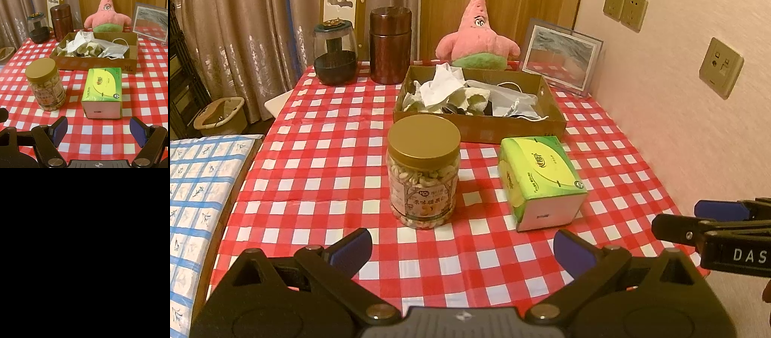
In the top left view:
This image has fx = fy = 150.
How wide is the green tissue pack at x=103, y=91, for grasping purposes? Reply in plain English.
9.6 cm wide.
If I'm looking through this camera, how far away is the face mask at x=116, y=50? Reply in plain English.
Its depth is about 51.7 cm.
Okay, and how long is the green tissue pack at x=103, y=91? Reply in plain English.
About 14.6 cm.
